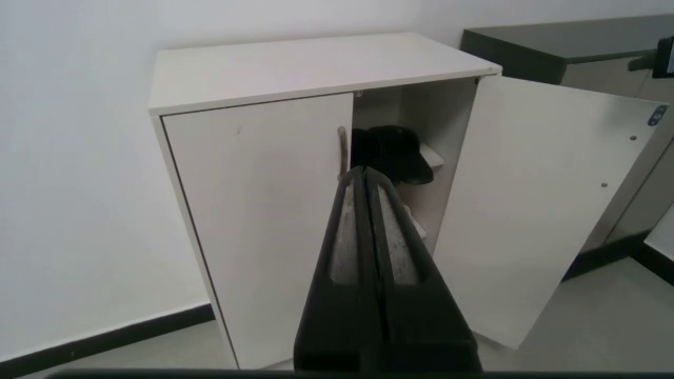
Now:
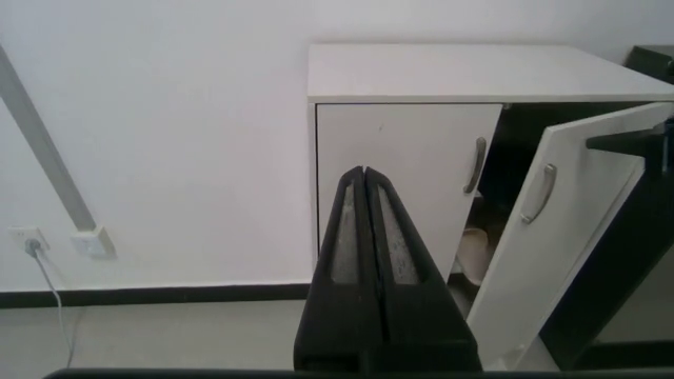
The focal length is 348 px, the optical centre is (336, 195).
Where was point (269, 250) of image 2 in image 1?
[167, 277]
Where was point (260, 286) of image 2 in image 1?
[167, 318]
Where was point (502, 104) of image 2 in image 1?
[353, 92]
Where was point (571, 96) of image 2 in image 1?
[411, 78]
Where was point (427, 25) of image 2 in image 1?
[281, 23]
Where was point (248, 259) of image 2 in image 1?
[145, 292]
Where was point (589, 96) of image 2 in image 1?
[425, 76]
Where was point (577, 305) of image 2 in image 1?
hidden
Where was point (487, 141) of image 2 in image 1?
[347, 129]
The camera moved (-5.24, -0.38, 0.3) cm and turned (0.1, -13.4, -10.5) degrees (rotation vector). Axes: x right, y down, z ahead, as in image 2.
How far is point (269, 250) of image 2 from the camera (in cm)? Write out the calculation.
Same point in image 1: (167, 277)
Lens distortion: small
With the camera's turn undone = (167, 277) rotated by (-0.1, 13.4, 10.5) degrees = (248, 248)
Parallax in x = 248 − 269 = -21 px
Pixels from centre = 248 − 336 = -88 px
Depth = (focal length × move right − pixels from centre × move ahead) / parallax = (348 × (-5.24) − (-88) × 0.3) / (-21) = (-1823.52 − (-26.4)) / (-21) = -1797.12 / (-21) = 85.6 cm
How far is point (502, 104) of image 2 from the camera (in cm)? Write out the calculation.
Same point in image 1: (353, 92)
Lens distortion: small
With the camera's turn undone = (353, 92) rotated by (-0.1, 13.4, 10.5) degrees = (456, 101)
Parallax in x = 456 − 502 = -46 px
Pixels from centre = 456 − 336 = 120 px
Depth = (focal length × move right − pixels from centre × move ahead) / parallax = (348 × (-5.24) − 120 × 0.3) / (-46) = (-1823.52 − 36) / (-46) = -1859.52 / (-46) = 40.4 cm
